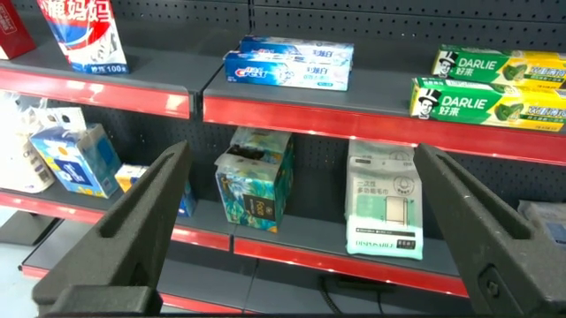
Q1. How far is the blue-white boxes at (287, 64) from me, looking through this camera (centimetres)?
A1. 44.6 cm

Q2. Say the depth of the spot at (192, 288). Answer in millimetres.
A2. 961 mm

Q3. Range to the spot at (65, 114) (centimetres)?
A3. 69.2 cm

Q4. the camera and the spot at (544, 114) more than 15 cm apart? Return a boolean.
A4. true

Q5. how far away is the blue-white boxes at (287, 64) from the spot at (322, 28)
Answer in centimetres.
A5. 24.2 cm

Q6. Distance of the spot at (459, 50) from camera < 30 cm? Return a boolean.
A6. false

